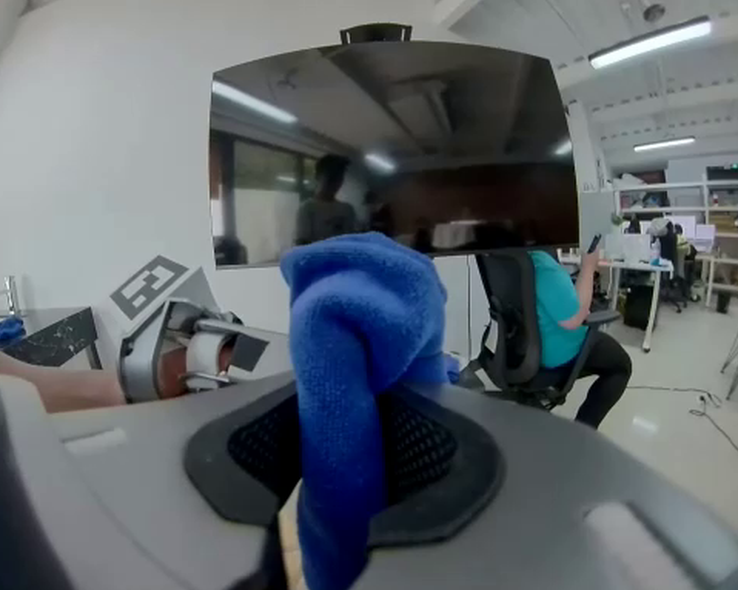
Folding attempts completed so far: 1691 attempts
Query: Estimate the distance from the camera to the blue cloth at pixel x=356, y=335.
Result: ~3.3 in
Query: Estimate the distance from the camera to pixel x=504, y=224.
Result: ~24.6 in
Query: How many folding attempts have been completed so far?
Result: 1691 attempts
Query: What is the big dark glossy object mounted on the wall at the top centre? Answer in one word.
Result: television
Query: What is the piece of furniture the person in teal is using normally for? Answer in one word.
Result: sitting
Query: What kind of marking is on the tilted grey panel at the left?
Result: black-and-white square marker pattern
